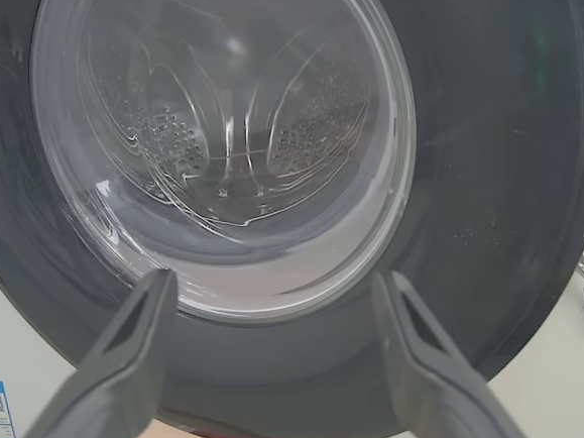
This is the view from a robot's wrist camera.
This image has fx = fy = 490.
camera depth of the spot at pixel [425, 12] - 25.0 centimeters.
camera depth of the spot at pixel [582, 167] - 23.2 centimeters.
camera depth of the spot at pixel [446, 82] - 25.5 centimeters.
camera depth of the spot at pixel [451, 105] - 25.7 centimeters.
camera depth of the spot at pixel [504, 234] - 25.7 centimeters.
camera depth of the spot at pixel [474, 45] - 23.9 centimeters.
